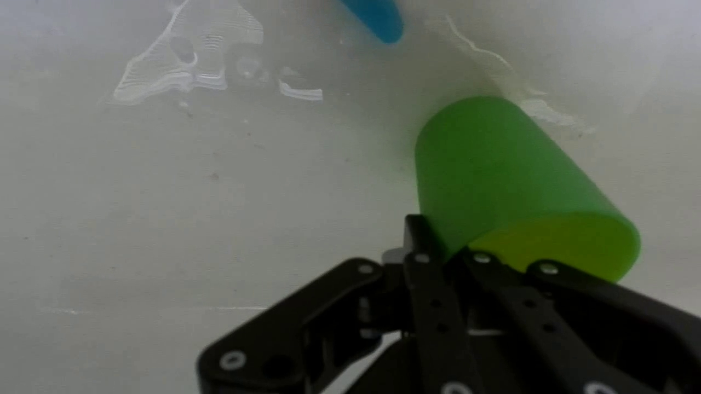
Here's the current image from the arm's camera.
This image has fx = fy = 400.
From the look of it, the cup at (x=493, y=163) is 14.7 centimeters from the camera.
Taking depth into account, the cup at (x=493, y=163) and the spot at (x=72, y=142) are 18.5 centimeters apart.
As for the spot at (x=595, y=244) and the spot at (x=24, y=311), the farther away is the spot at (x=24, y=311).
From the look of it, the spot at (x=72, y=142) is 18.5 centimeters from the camera.
The distance between the lens and the spot at (x=242, y=24) is 16.2 centimeters.
The camera sees the spot at (x=670, y=151) at a depth of 23.4 centimeters.
